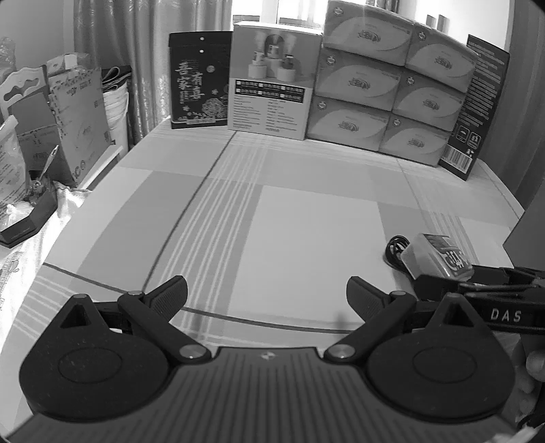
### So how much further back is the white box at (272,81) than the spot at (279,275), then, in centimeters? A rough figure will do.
roughly 13 cm

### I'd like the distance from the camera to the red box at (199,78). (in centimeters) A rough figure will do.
roughly 34 cm

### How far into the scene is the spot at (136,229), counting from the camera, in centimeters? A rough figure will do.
roughly 23 cm

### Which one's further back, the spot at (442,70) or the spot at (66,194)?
the spot at (66,194)

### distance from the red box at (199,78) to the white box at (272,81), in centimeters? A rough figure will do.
roughly 11 cm

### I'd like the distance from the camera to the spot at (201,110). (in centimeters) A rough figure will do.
roughly 39 cm

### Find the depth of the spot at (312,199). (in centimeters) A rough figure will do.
roughly 29 cm

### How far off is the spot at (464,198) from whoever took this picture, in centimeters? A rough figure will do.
roughly 34 cm

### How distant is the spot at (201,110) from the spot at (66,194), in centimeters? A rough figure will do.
roughly 61 cm

